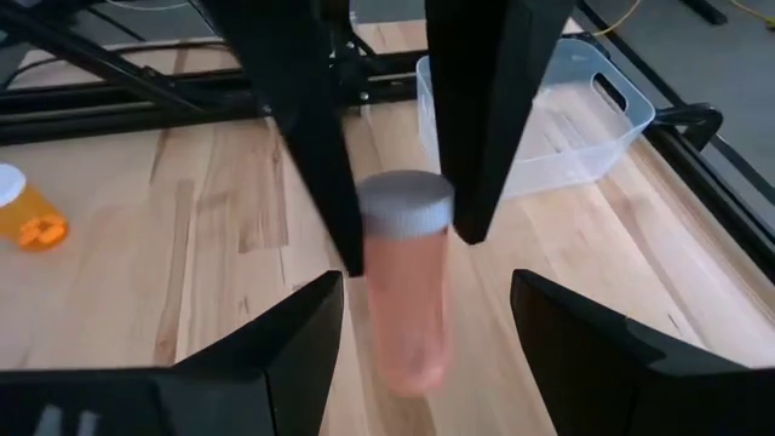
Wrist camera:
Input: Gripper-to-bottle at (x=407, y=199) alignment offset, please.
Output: 7 mm left and 25 mm up
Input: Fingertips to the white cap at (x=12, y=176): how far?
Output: 356 mm
